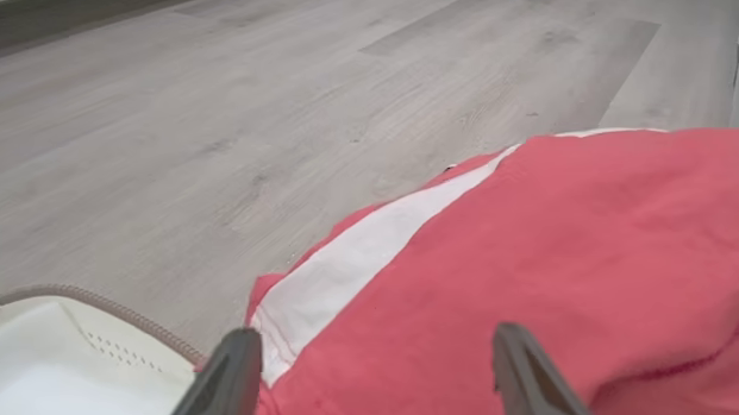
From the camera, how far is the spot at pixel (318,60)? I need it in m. 1.71 meters
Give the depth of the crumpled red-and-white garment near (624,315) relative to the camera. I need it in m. 0.16 meters
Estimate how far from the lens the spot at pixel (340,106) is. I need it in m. 1.44 meters
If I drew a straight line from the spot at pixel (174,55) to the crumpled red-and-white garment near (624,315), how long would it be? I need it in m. 1.72 meters
